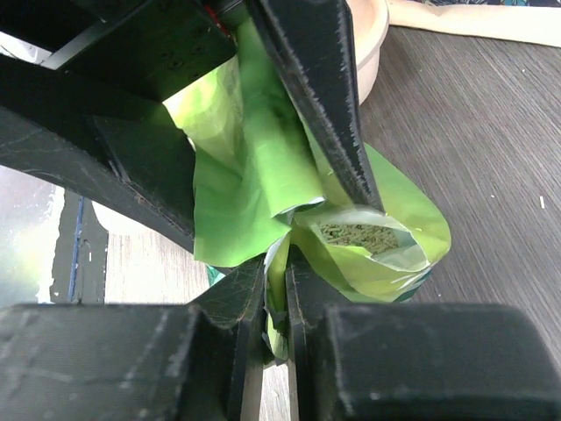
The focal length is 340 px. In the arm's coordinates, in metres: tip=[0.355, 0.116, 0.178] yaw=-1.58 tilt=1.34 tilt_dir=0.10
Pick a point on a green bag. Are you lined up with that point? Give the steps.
Green bag: pixel (237, 175)
Going straight down, the gripper lands at: (275, 251)
Offset right in the picture ≈ -0.002 m
Offset up in the picture ≈ 0.021 m
Picture right, in the arm's axes = (cos(yaw), sin(yaw)) = (cos(-1.58), sin(-1.58)) = (-0.009, -1.000)
Picture up, in the arm's axes = (-sin(yaw), cos(yaw)) = (1.000, -0.009)
Move = offset right · picture right + offset up · picture up = -0.002 · (-0.009, -1.000) + 0.021 · (1.000, -0.009) = (0.021, 0.002) m
New position = tip + move = (0.355, 0.116) + (0.021, 0.002) = (0.376, 0.118) m
Length of the move = √(0.021² + 0.002²) = 0.021 m
Lined up (within 0.02 m)? 0.021 ≥ 0.02, so no
